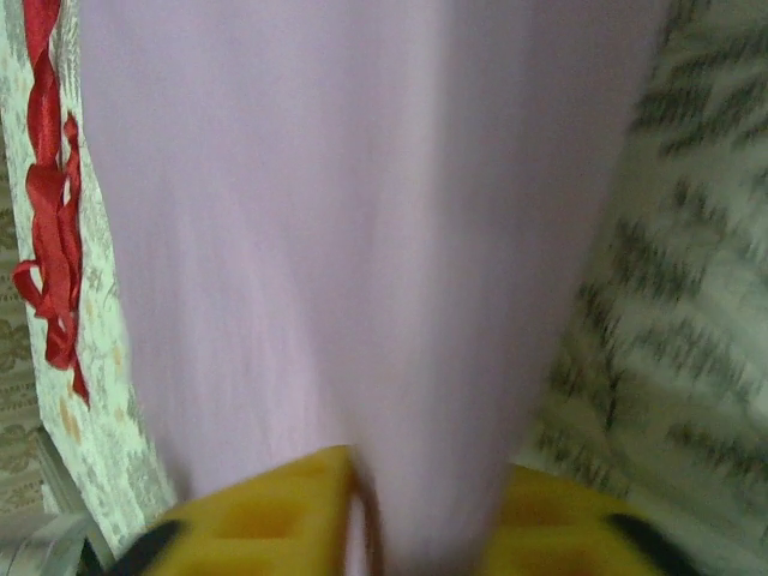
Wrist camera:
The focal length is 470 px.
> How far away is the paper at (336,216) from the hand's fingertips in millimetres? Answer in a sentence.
The distance separating the paper at (336,216) from the fingertips is 60 mm.
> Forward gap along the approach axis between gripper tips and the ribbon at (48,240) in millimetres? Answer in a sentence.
The fingertips would come level with the ribbon at (48,240) after a forward move of 239 mm.
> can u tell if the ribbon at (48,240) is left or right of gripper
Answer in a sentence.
Relative to the end effector, the ribbon at (48,240) falls on the left.
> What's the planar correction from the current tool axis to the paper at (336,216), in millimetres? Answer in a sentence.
The gripper should go 14 mm to the left and 38 mm up.
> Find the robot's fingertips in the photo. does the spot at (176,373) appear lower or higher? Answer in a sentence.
In the photo, the spot at (176,373) appears higher than the robot's fingertips.
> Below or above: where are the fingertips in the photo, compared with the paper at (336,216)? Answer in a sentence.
The fingertips appear below the paper at (336,216) in the photo.
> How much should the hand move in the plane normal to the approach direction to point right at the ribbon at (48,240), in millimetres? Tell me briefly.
It's 236 mm to the left and 35 mm down.
